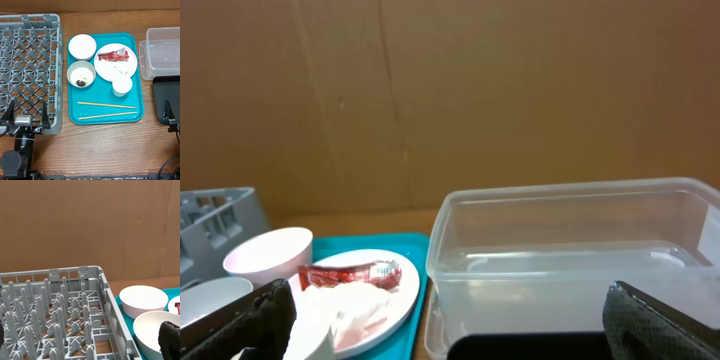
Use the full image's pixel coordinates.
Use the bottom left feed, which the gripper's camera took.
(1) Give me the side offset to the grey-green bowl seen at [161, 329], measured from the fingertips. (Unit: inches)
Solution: 1.9 in to the right
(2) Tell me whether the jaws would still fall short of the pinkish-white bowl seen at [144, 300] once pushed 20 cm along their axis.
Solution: yes
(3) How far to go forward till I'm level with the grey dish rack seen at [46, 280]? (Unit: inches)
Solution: 13.5 in
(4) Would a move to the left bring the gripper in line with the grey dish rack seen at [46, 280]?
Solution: yes
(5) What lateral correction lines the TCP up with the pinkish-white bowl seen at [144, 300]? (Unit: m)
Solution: 0.169 m to the right
